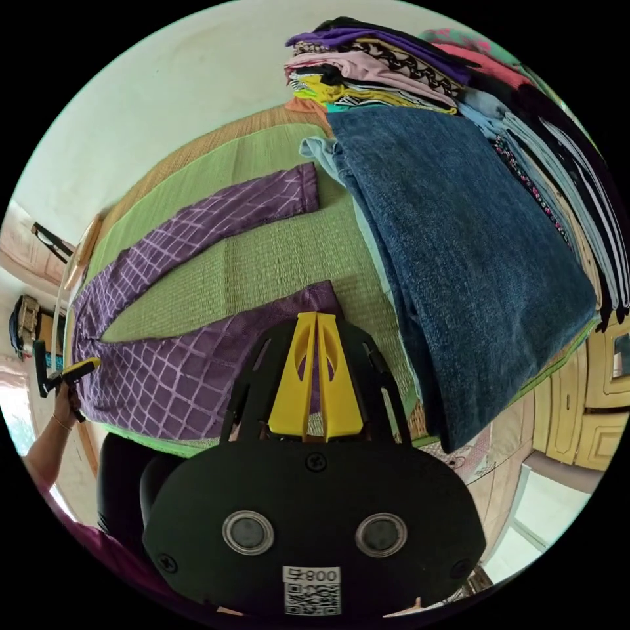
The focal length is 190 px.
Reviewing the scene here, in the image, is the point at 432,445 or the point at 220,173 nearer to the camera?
the point at 432,445

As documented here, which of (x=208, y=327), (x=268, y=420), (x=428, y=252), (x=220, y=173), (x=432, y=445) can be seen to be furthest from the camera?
(x=220, y=173)

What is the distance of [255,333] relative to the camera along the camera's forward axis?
0.602ft

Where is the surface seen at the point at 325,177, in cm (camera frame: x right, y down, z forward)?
(1.1, -22.0, 23.5)

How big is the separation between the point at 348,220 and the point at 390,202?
0.366ft

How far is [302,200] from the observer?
214 mm

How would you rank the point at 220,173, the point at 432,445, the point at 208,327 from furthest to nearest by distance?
1. the point at 220,173
2. the point at 208,327
3. the point at 432,445

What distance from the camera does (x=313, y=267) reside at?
0.659 feet

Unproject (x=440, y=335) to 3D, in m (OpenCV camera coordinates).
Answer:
(0.064, 0.007, 0.084)

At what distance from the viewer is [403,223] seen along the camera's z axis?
0.339 ft

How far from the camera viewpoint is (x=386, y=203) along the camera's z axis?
108mm

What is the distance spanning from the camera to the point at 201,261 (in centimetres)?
23.1

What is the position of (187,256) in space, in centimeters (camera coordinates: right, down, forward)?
(-19.9, -9.7, 23.1)

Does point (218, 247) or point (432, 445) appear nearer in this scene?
point (432, 445)

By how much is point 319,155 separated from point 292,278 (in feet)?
0.643

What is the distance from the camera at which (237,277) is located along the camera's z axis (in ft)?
0.701

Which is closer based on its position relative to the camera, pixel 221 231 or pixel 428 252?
pixel 428 252

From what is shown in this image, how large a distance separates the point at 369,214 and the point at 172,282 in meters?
0.290

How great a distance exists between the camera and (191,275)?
0.230m

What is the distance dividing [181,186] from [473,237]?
1.885ft

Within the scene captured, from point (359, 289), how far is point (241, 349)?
0.451 feet

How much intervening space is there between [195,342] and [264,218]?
7.22 inches

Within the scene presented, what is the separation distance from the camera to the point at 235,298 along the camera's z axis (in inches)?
8.11
